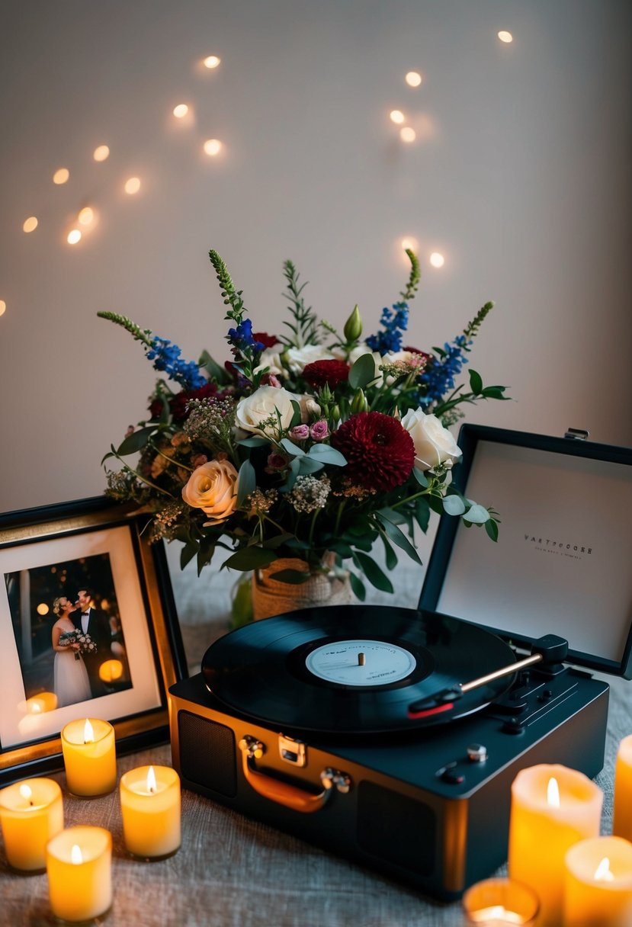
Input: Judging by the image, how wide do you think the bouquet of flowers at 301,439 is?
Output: 41 cm
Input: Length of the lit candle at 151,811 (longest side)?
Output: 8 cm
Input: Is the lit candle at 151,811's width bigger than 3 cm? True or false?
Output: true
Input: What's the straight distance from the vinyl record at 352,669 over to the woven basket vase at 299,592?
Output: 22 cm
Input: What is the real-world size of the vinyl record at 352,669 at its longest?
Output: 29 cm
